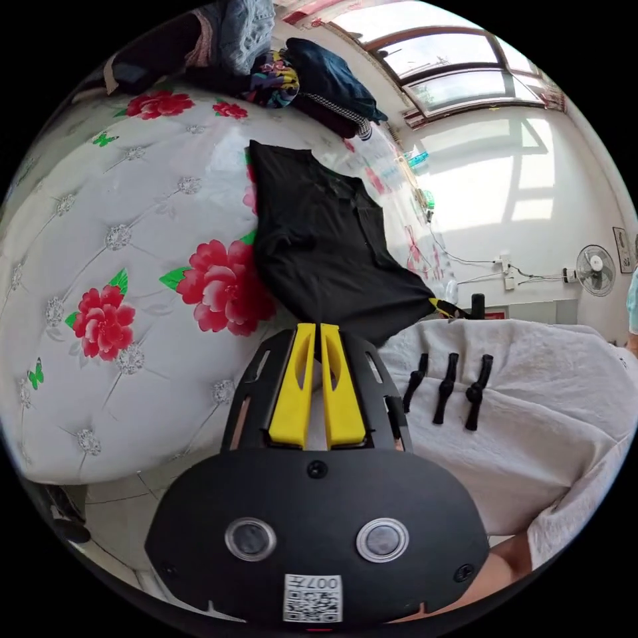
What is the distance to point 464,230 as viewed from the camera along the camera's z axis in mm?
1254

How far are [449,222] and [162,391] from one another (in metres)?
2.086

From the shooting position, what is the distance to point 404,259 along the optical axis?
2.354 ft

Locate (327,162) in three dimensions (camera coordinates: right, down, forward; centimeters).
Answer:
(1.6, -44.3, 39.8)

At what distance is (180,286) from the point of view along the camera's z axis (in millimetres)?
177

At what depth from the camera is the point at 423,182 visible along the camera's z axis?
1433 mm

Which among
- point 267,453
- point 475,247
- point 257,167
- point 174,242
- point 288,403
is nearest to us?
point 267,453

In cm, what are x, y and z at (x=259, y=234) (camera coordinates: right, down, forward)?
(-8.9, -13.1, 24.4)

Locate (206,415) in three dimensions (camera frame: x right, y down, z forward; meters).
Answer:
(-0.137, 0.108, 0.184)

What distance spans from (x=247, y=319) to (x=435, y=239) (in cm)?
182.9

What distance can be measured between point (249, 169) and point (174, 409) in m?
0.369

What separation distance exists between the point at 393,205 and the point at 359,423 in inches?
36.91

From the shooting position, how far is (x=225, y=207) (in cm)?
21.5

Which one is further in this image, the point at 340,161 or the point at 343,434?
the point at 340,161

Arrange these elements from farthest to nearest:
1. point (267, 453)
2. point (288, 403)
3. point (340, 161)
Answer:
point (340, 161), point (288, 403), point (267, 453)

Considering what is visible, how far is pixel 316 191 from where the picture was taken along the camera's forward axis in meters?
0.331

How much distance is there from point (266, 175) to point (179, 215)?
0.161 m

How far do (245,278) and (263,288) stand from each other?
30mm

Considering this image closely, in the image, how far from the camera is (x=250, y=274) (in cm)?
24.2

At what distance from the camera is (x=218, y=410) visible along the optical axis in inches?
7.67

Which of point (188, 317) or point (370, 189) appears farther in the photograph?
point (370, 189)

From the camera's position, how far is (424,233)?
3.732 feet

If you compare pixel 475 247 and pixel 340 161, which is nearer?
pixel 340 161
